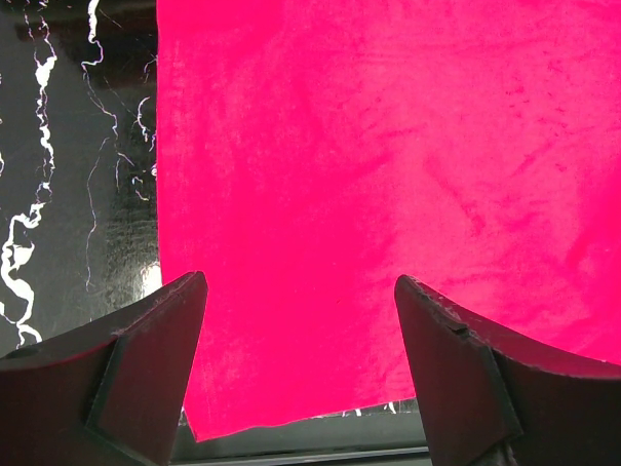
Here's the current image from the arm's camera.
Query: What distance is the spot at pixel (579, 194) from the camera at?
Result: Around 429 mm
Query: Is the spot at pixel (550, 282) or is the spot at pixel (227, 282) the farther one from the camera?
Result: The spot at pixel (550, 282)
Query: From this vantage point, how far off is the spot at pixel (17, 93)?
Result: Around 327 mm
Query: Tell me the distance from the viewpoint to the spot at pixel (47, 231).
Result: Around 325 mm
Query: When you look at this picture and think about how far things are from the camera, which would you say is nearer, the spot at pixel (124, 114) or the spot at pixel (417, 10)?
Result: The spot at pixel (124, 114)
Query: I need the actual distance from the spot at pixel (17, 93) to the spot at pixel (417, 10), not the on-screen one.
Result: Around 380 mm
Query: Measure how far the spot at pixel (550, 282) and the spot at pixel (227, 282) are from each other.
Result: Around 327 mm
